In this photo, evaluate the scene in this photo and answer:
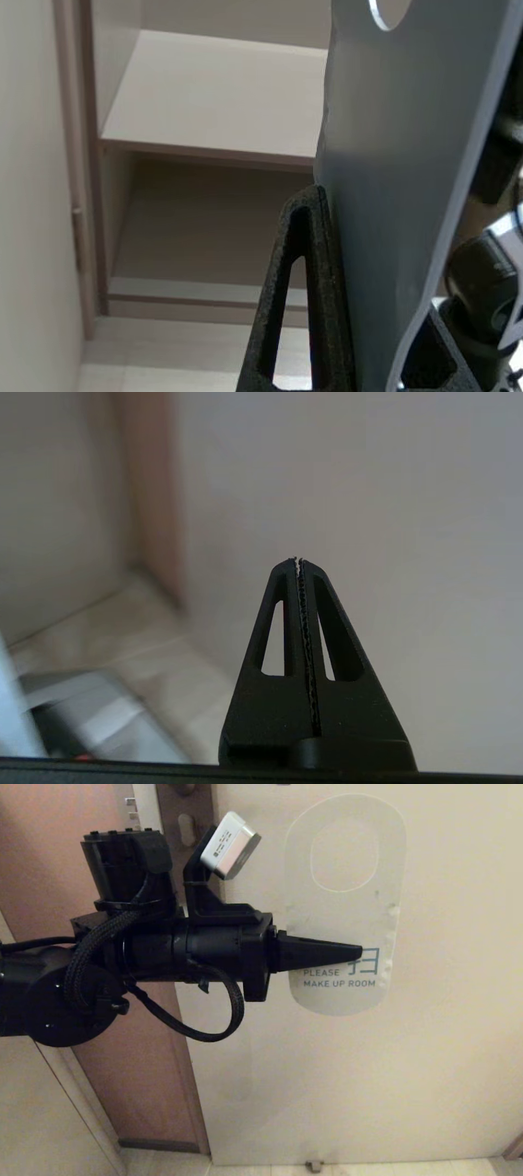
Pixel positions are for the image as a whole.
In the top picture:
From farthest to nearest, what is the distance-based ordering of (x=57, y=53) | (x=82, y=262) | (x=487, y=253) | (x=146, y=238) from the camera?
(x=146, y=238)
(x=82, y=262)
(x=57, y=53)
(x=487, y=253)

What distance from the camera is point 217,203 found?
4.790ft

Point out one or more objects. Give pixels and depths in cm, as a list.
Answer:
- sign (413,124): 7.9 cm

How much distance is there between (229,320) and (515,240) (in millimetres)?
798

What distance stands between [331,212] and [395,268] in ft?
0.163

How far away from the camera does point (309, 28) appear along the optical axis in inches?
53.66

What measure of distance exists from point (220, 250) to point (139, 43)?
0.481m

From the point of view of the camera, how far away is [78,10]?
0.869 metres

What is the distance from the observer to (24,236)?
0.701 meters

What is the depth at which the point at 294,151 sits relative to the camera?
3.443ft

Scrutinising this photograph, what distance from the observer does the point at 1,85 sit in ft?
1.984

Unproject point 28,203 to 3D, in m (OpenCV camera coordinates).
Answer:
(-0.274, 0.010, 0.716)

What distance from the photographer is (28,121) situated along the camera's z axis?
0.707 m

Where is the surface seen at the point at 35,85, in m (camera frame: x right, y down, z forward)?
(-0.269, -0.131, 0.731)

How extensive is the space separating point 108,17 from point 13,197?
467mm

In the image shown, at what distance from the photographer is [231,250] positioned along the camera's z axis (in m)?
1.338

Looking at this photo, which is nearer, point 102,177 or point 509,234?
point 509,234

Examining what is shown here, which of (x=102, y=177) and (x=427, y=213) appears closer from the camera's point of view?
(x=427, y=213)
